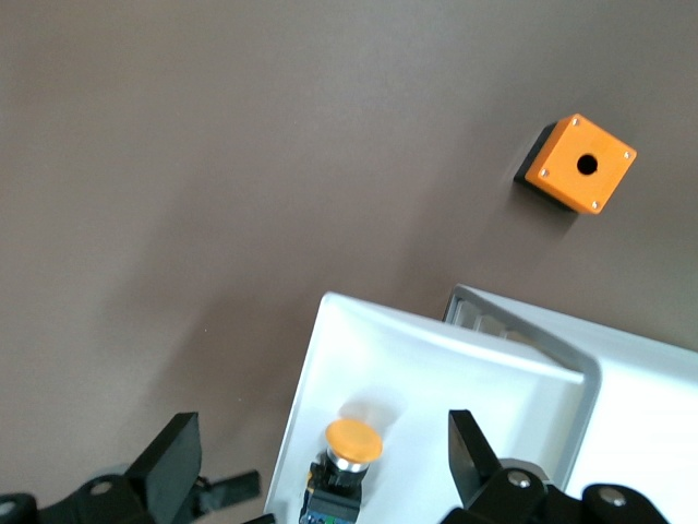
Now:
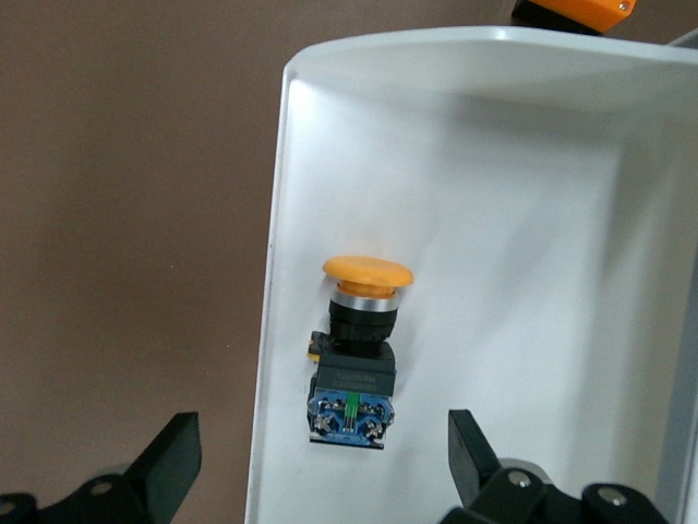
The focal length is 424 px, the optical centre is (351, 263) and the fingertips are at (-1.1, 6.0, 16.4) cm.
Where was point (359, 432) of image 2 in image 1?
out of view
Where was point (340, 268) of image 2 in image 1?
[336, 440]
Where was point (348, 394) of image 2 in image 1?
[327, 516]
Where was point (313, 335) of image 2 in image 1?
[311, 465]
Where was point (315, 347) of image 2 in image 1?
[311, 475]
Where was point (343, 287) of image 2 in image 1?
[335, 449]
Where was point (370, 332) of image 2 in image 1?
[348, 482]
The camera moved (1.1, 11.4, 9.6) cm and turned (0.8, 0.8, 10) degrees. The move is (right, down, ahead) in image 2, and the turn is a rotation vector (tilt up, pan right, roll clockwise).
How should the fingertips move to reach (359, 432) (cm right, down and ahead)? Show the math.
Match in image 1: out of view, so can't triangulate
Depth: about 17.5 cm
Right of the camera = (x - centre x) * depth / focal length = (359 - 351) * 17.5 / 424 = 0.3 cm
Down from the camera = (y - centre y) * depth / focal length = (432 - 263) * 17.5 / 424 = 7.0 cm
From the fingertips = (right, down, depth) - fingertips = (0.3, 7.0, 17.5) - (-1.1, 6.0, 16.4) = (1.4, 1.0, 1.1) cm
Would the fingertips close on that exact spot? maybe
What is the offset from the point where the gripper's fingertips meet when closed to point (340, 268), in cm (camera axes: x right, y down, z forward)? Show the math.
Match in image 1: (336, 440)
Lens distortion: small
Without the rotation = (336, 440) rotated by (-0.8, -0.8, -10) degrees = (362, 447)
Disparity in y = 447 - 268 = 179 px
Pixels from centre = 447 - 263 = 184 px
Depth = (focal length * move down - pixels from centre * move ahead) / disparity = (424 * 11.4 - 184 * 9.6) / 179 = (4833.6 - 1766.4) / 179 = 3067.2 / 179 = 17.1 cm
Right of the camera = (x - centre x) * depth / focal length = (340 - 351) * 17.1 / 424 = -0.4 cm
Down from the camera = (y - centre y) * depth / focal length = (268 - 263) * 17.1 / 424 = 0.2 cm
From the fingertips = (right, down, depth) - fingertips = (-0.4, 0.2, 17.1) - (-1.1, 6.0, 16.4) = (0.7, -5.8, 0.7) cm
Would the fingertips close on that exact spot? no
